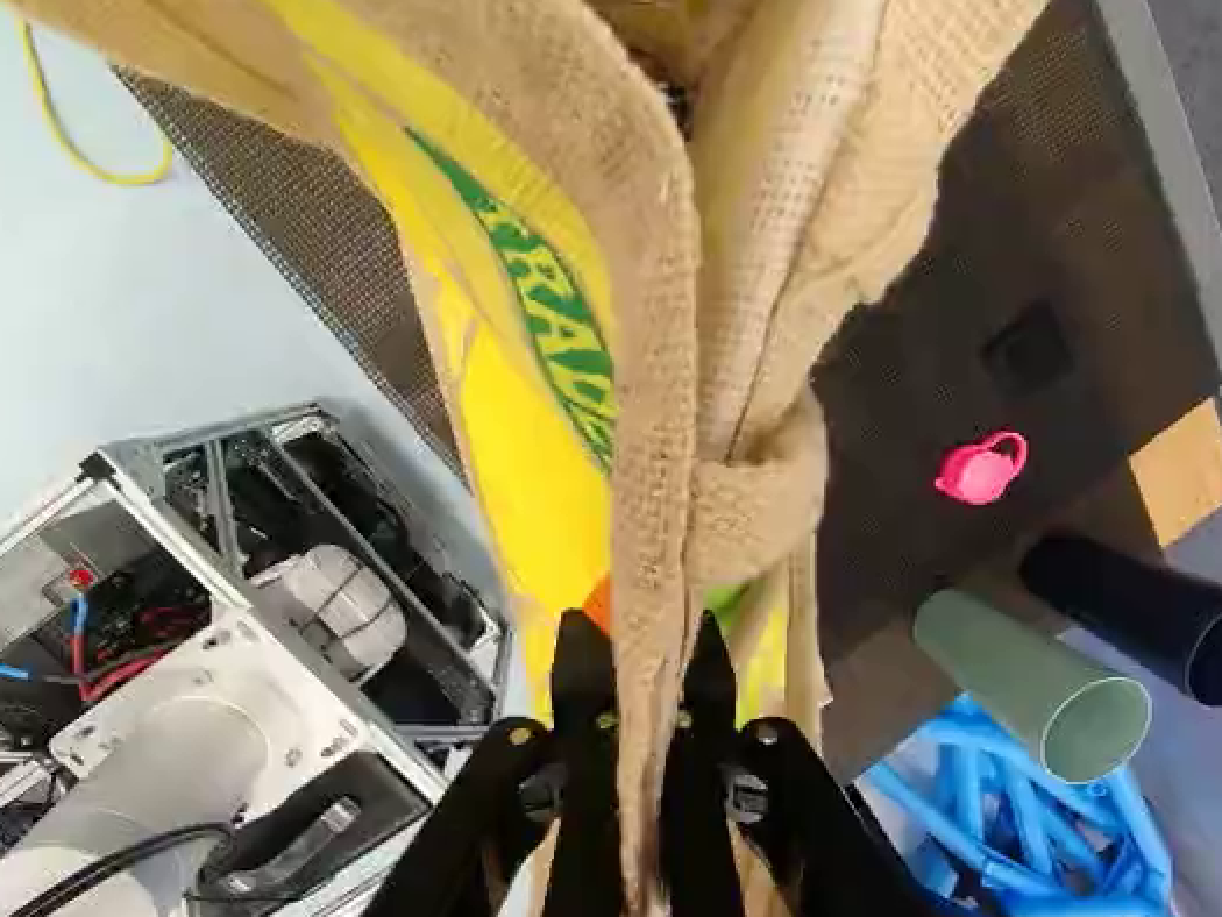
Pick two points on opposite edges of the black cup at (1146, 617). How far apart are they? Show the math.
True size ≈ 8.3 cm
Opposite edges: (1132, 659), (1166, 565)
Size in pixels = √((1166 - 1132)² + (659 - 565)²) = 100 px
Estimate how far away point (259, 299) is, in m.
0.948
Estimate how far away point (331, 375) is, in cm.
100.2
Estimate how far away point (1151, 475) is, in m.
0.554
